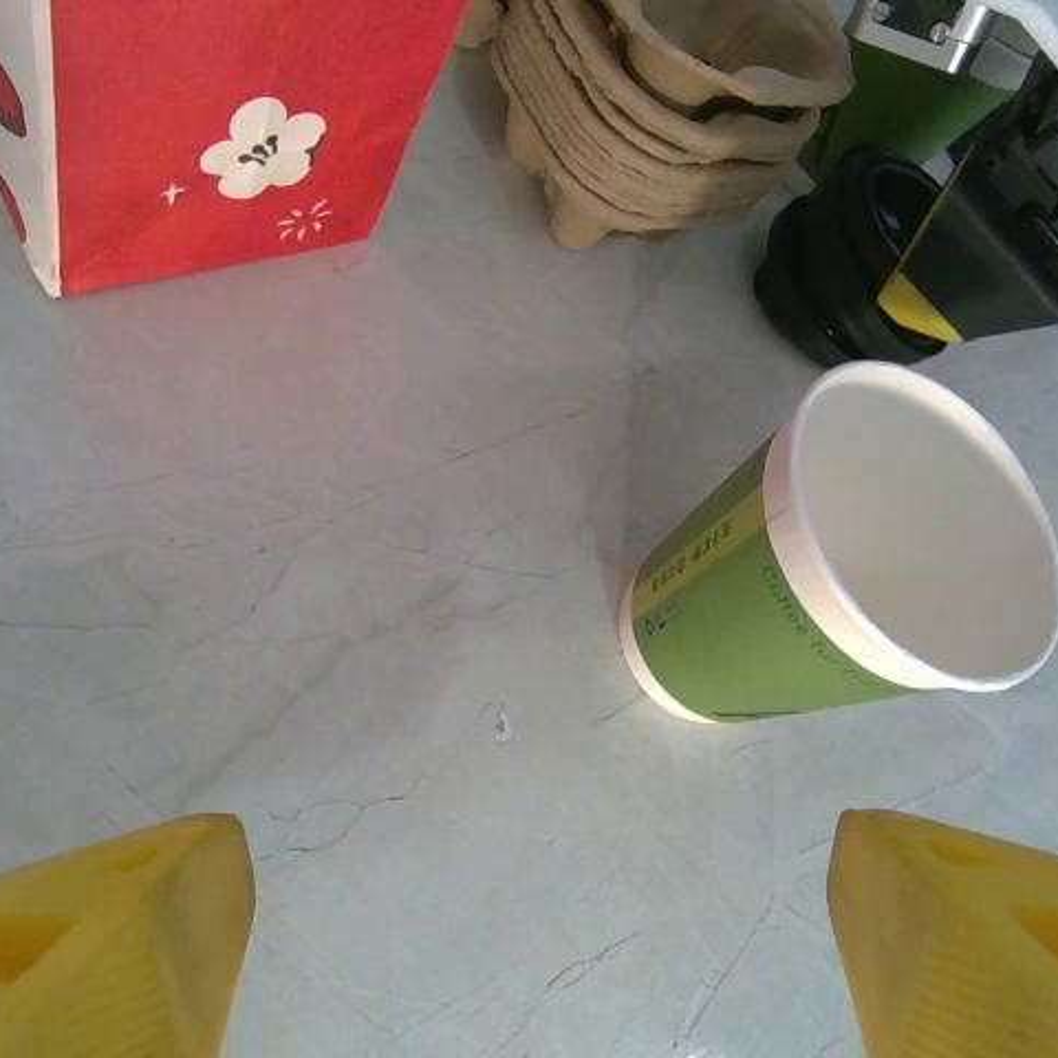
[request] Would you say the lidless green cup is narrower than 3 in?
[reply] No
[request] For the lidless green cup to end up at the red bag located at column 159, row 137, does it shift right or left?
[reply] Left
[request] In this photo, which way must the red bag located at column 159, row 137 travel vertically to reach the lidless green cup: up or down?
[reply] Down
